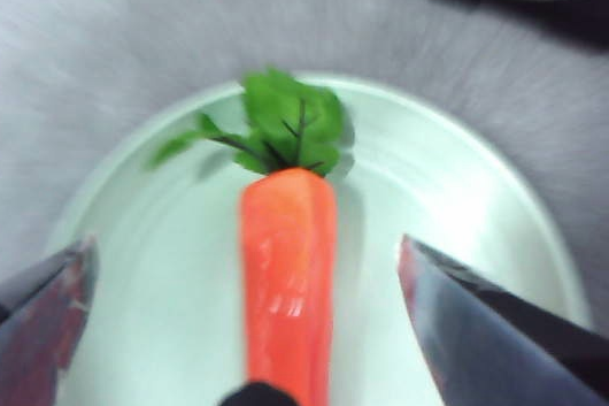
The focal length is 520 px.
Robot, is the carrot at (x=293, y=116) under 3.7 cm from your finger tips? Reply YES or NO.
NO
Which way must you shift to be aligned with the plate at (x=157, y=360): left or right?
left
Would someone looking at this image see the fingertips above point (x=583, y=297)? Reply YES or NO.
YES
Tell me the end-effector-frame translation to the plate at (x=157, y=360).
3.7 cm left, 8.5 cm down and 5.1 cm forward
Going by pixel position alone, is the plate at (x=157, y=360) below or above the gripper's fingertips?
below
